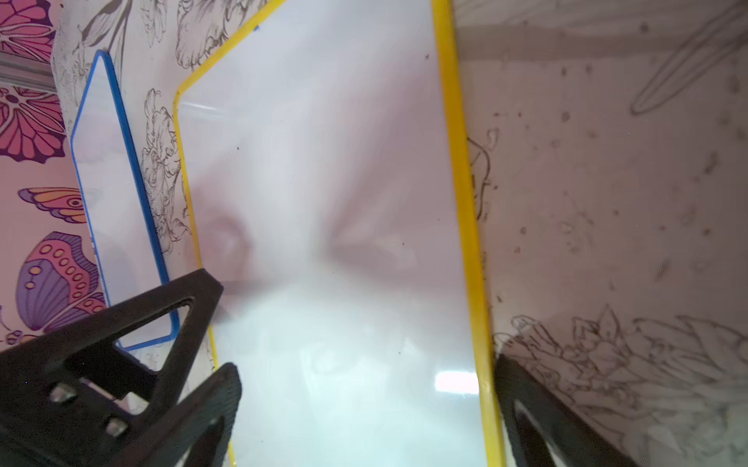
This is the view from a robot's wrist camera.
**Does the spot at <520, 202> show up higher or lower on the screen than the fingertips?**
The spot at <520, 202> is higher in the image.

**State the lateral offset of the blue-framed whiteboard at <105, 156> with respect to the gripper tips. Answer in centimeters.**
For the fingers to line up with the blue-framed whiteboard at <105, 156>, the hand should shift 31.5 cm to the left.

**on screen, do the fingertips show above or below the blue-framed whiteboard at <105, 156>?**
In the shot, the fingertips are below the blue-framed whiteboard at <105, 156>.

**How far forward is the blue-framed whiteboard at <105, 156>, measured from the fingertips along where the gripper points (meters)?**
In the gripper's forward direction, the gap from the tips to the blue-framed whiteboard at <105, 156> measures 0.251 m.

